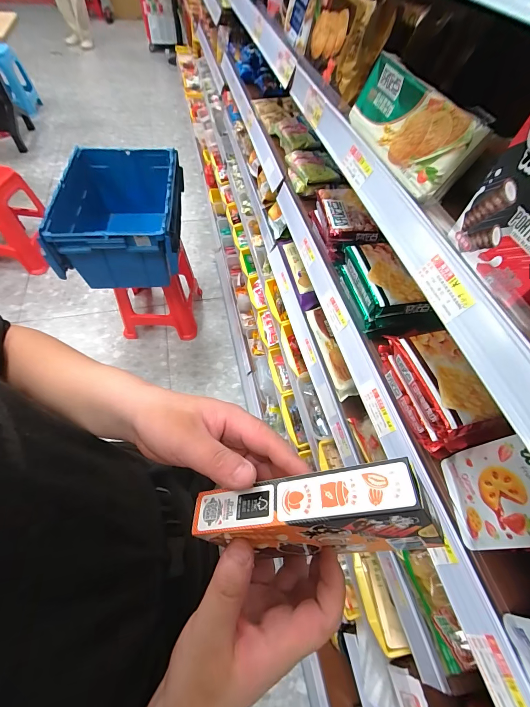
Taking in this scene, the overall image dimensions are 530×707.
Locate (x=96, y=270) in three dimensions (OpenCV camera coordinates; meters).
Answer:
(-0.651, -0.322, 1.185)

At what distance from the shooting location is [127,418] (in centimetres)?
26.2

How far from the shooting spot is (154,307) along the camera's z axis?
1911 millimetres

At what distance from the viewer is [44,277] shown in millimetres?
1970

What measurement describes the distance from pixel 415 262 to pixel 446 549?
1.044 ft

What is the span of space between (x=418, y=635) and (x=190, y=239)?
2.414 meters

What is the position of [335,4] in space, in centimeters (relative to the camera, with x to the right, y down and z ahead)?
(10.2, -50.3, 44.1)

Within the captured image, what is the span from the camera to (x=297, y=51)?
1.873 feet

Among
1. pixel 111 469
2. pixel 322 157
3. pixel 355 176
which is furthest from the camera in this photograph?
pixel 322 157

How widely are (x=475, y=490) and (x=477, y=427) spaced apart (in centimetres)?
6.7

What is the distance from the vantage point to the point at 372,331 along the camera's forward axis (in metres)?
0.454

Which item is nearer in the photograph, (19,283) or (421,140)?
(421,140)

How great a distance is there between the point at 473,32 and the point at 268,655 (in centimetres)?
71.2

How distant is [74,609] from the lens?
196 mm

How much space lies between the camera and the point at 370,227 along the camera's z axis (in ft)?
1.663

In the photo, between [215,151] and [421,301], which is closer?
[421,301]

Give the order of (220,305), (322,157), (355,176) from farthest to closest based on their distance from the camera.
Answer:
(220,305)
(322,157)
(355,176)

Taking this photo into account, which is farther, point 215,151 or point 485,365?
point 215,151

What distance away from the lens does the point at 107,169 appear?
4.661 feet

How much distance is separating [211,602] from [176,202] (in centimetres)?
135.2

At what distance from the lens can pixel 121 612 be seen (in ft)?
0.760

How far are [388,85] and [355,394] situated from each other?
453 mm

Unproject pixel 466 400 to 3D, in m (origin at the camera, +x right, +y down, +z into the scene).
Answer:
(0.224, 0.052, 0.341)
